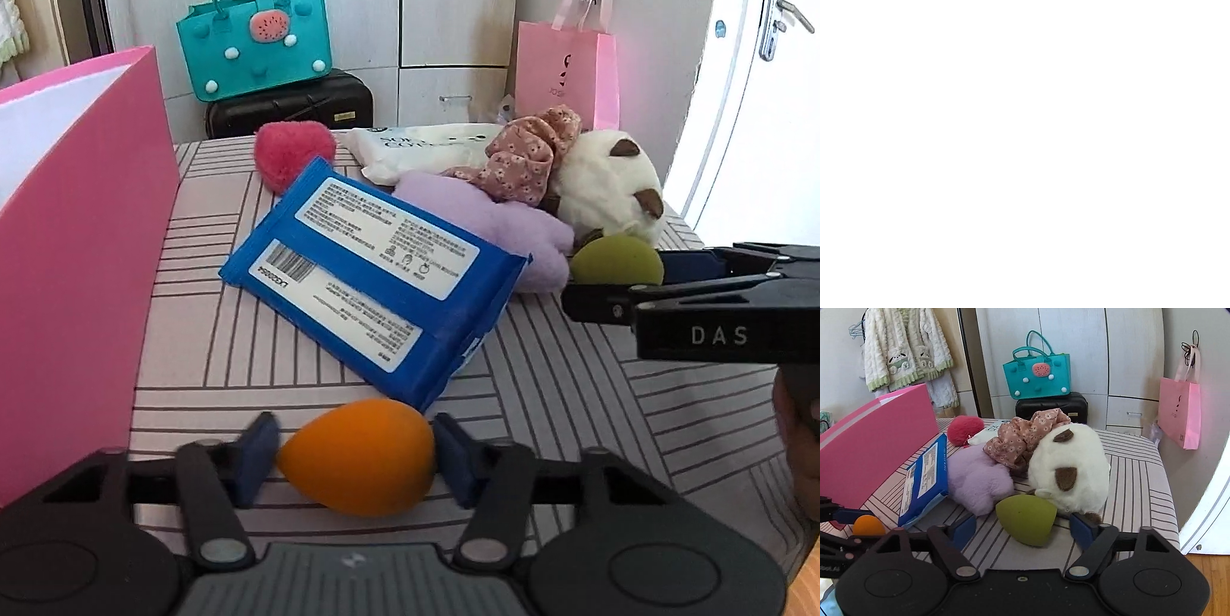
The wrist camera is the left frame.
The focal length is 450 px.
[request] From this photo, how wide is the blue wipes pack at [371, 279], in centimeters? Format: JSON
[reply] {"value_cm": 8.0}
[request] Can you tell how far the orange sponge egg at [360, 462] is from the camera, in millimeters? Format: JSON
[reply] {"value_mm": 124}
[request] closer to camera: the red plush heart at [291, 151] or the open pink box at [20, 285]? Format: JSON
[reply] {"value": "open pink box"}
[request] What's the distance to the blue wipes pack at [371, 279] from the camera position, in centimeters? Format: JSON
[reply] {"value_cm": 19.7}
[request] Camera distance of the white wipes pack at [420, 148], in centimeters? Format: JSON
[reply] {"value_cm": 27.9}
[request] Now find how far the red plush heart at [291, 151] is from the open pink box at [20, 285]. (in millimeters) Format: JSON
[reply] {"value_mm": 209}
